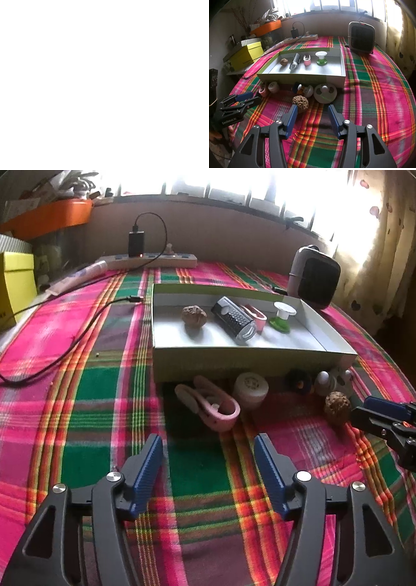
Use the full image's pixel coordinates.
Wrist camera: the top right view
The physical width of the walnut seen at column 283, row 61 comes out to 2.7 cm.
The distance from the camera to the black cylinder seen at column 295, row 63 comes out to 21.7 cm.
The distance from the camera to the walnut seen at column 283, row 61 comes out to 24.7 cm.
